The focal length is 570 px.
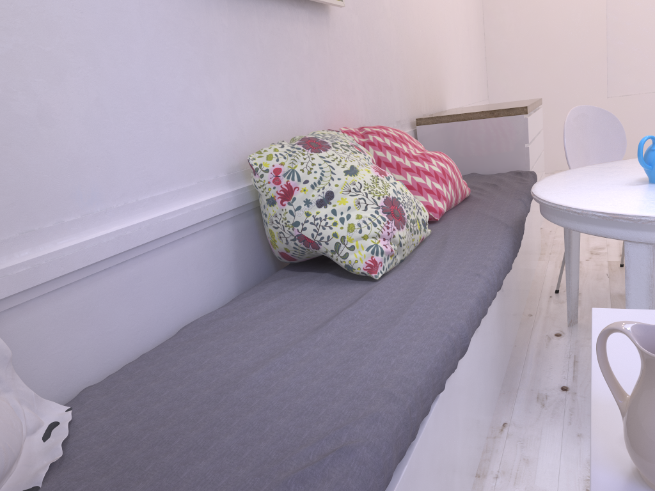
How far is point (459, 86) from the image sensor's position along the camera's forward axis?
4848mm

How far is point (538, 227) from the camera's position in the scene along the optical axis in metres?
3.20

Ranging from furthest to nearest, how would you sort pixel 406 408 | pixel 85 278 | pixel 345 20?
1. pixel 345 20
2. pixel 85 278
3. pixel 406 408

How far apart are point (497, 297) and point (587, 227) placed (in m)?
0.39

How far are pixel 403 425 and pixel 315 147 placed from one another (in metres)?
1.07

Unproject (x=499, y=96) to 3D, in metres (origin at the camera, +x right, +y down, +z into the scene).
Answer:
(1.84, -1.59, 6.08)

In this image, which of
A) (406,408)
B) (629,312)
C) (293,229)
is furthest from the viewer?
(293,229)

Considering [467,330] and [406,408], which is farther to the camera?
[467,330]

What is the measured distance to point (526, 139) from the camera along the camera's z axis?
3266mm

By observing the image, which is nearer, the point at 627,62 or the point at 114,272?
the point at 114,272

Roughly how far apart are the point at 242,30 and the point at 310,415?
4.45ft

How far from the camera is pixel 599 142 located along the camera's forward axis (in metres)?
2.69

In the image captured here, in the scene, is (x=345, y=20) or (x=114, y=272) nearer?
(x=114, y=272)

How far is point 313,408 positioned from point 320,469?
19 centimetres

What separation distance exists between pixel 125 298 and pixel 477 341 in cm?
93

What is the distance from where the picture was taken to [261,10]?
6.48ft

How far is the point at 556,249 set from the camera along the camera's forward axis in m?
3.34

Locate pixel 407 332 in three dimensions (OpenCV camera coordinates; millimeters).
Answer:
(180, 196, 1274)

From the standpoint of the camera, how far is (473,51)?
5436 millimetres

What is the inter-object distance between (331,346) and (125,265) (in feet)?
1.81

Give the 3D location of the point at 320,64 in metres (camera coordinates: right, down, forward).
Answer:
(-0.03, -0.76, 2.39)

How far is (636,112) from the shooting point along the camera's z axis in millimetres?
5600

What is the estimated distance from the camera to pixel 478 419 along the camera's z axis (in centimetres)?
155
